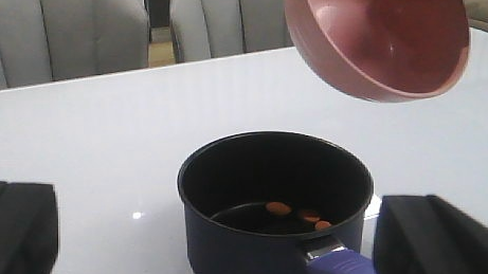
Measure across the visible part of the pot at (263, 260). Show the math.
Real span ≈ 15.0 cm
Edge pixels: (190, 263), (361, 230)
Apparent span = sqrt((361 - 190)^2 + (263 - 230)^2) = 174 px
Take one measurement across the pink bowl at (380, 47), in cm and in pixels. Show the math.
Real span ≈ 12.0 cm
Edge pixels: (285, 4), (462, 4)
Apparent span = 462 - 285 = 177 px
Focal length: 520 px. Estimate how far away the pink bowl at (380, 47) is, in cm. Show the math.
Distance = focal length * real span / apparent span = 520 * 12.0 / 177 = 35.3 cm
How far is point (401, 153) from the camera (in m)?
0.654
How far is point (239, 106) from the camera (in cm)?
79.6
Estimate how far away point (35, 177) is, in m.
0.629
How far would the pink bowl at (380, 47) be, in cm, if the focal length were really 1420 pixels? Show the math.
Distance = focal length * real span / apparent span = 1420 * 12.0 / 177 = 96.3 cm
